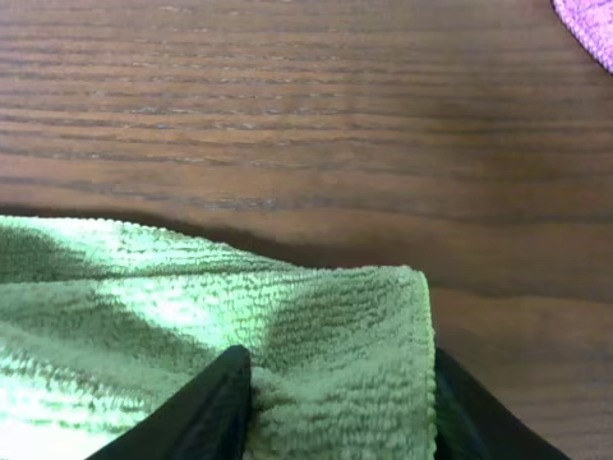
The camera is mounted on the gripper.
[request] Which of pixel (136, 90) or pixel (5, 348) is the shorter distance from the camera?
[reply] pixel (5, 348)
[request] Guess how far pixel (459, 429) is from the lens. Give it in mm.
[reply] 66
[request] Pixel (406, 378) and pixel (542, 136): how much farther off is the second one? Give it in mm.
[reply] 73
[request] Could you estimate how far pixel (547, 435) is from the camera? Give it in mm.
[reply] 127
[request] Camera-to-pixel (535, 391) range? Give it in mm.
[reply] 130
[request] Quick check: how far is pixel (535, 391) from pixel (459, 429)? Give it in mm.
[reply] 84
